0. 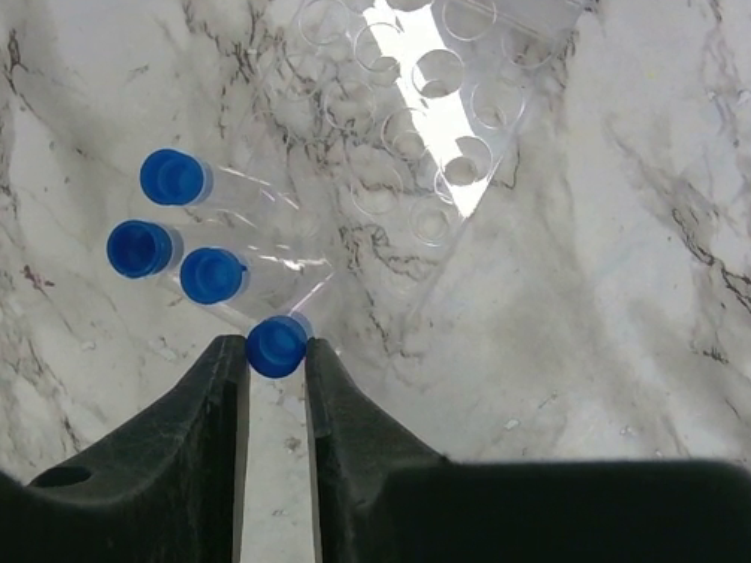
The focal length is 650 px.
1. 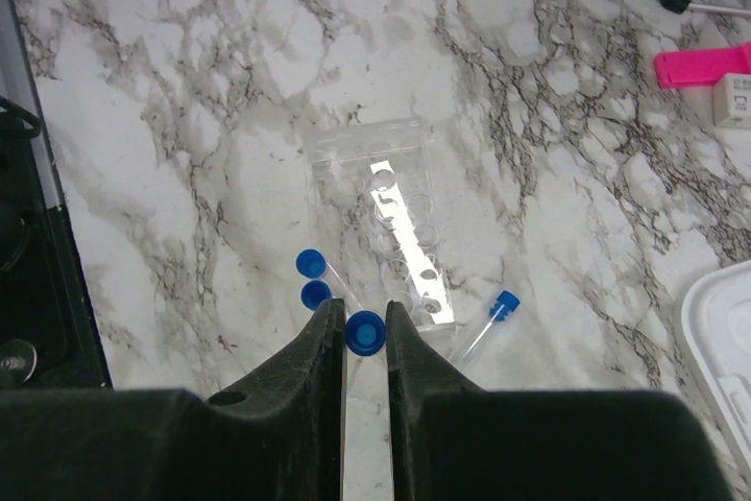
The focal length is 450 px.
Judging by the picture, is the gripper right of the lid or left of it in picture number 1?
left
